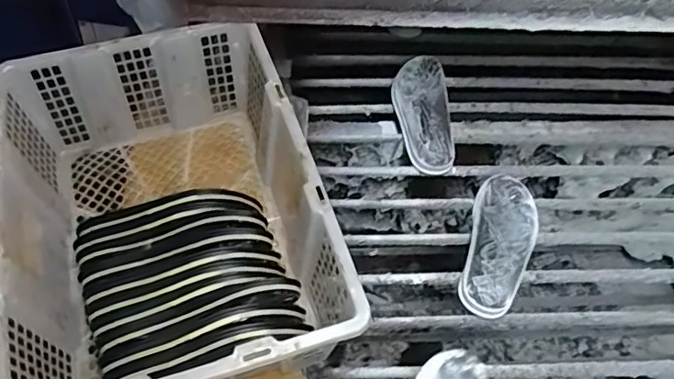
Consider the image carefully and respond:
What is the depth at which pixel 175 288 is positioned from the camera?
61.3 cm

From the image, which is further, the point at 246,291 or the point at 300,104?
the point at 300,104

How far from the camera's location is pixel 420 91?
975mm

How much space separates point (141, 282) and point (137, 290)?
0.01m

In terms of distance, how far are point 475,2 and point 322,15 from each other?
0.716ft

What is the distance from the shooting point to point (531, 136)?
98.5cm

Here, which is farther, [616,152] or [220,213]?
[616,152]

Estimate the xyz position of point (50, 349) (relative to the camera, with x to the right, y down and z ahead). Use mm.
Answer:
(-317, 177, 584)

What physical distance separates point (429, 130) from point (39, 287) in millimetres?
625

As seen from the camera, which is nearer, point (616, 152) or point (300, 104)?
point (300, 104)

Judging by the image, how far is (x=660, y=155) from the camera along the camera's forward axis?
3.448 feet

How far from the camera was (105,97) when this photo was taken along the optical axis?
2.546 feet

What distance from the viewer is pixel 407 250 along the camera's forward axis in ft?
4.13

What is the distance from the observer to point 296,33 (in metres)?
1.05

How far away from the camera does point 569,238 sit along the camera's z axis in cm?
122.9

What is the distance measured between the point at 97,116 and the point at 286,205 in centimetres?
31.7

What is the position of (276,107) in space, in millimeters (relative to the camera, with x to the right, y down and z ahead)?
(-76, -102, 682)

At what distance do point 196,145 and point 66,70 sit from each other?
0.21 meters

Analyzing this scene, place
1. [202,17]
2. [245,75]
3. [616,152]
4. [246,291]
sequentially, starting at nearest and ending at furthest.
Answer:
[246,291] → [202,17] → [245,75] → [616,152]

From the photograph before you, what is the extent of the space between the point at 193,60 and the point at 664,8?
688mm

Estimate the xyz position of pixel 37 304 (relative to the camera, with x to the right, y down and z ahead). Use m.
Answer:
(-0.325, 0.124, 0.569)

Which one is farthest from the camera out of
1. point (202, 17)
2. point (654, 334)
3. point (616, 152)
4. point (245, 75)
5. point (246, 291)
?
point (654, 334)

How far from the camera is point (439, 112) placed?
3.096 feet
